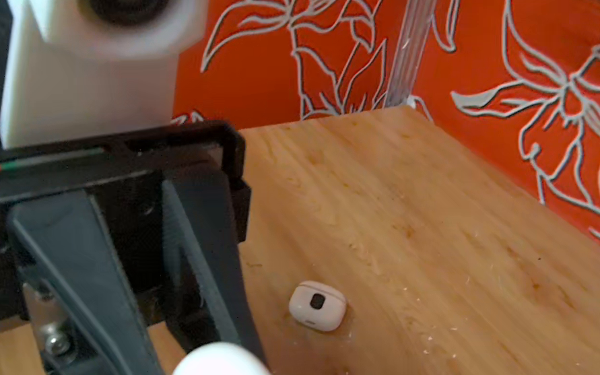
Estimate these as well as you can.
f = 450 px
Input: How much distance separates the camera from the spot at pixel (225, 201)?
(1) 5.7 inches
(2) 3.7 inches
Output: 1
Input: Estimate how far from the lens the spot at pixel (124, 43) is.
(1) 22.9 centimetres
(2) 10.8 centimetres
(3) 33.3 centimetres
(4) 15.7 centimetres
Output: 2
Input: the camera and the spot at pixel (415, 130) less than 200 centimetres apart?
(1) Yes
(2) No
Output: 1
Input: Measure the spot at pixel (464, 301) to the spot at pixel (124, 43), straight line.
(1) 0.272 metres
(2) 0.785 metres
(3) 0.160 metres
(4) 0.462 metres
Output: 4
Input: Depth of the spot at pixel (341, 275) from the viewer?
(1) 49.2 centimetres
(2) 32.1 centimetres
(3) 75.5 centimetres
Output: 1
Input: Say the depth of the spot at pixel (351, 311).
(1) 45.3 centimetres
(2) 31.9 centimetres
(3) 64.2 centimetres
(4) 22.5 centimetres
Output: 1
